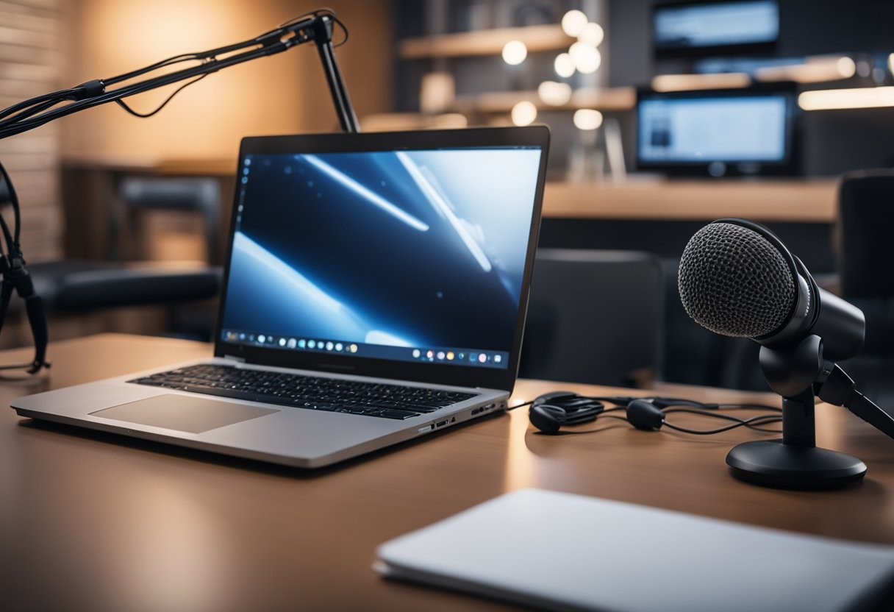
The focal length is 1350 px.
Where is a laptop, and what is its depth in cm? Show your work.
Location: (347, 301)
Opposite edges: (34, 417), (543, 171)
Span in the image = √((543 − 34)² + (417 − 171)²) = 565 px
Real span ≈ 46.0 cm
Distance = focal length × real span / span in the image = 1350 × 46.0 / 565 = 109.9 cm
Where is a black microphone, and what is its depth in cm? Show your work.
Location: (762, 290)
Opposite edges: (684, 251), (861, 343)
Span in the image = √((861 − 684)² + (343 − 251)²) = 199 px
Real span ≈ 12.8 cm
Distance = focal length × real span / span in the image = 1350 × 12.8 / 199 = 86.8 cm
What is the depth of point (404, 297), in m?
1.104
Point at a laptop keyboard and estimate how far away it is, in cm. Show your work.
Location: (305, 391)
Opposite edges: (131, 380), (471, 396)
Span in the image = √((471 − 131)² + (396 − 380)²) = 340 px
Real span ≈ 26.4 cm
Distance = focal length × real span / span in the image = 1350 × 26.4 / 340 = 104.8 cm
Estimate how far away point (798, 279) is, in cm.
86.3
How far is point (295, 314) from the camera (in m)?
1.156
